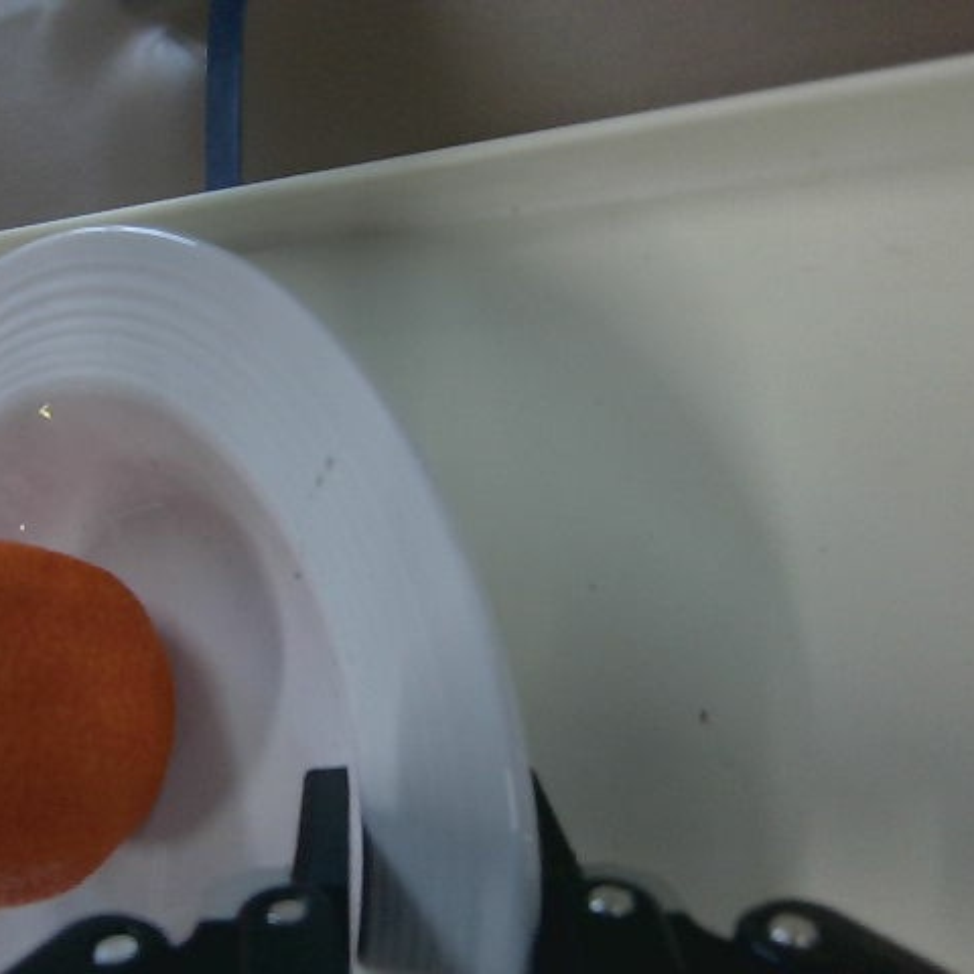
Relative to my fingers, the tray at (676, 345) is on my right.
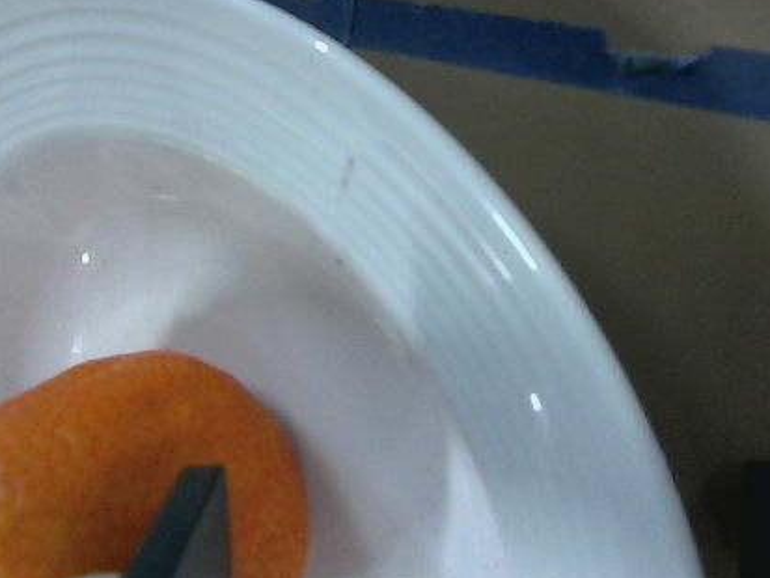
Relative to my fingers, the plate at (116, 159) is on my left.
